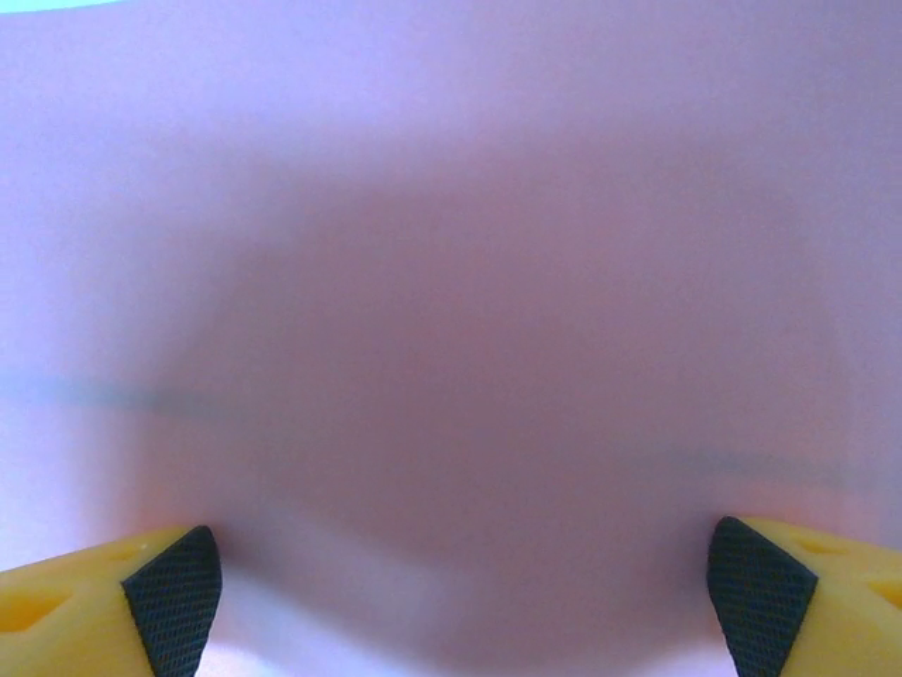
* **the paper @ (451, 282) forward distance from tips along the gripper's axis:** 1.3 centimeters
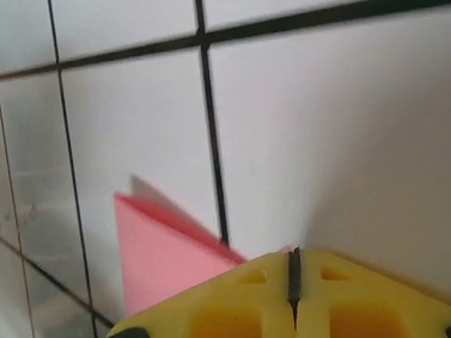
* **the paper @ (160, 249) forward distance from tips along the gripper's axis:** 3.2 centimeters
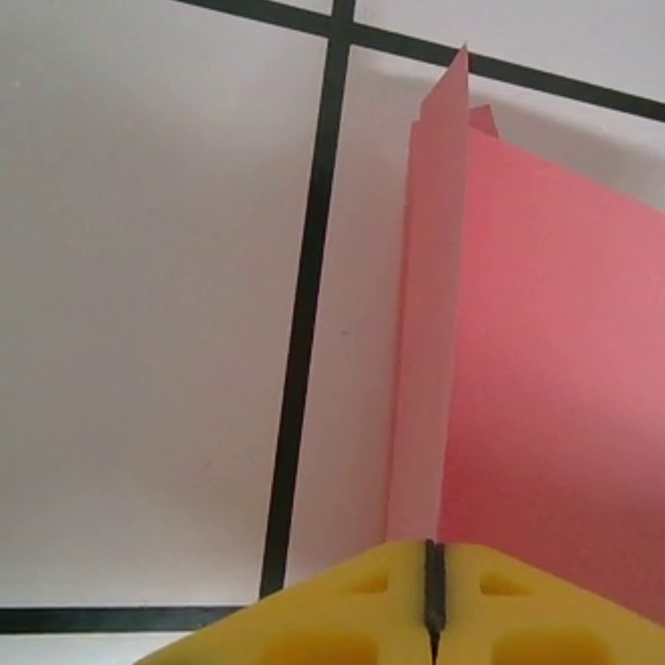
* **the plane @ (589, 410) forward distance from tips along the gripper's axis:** 4.1 centimeters
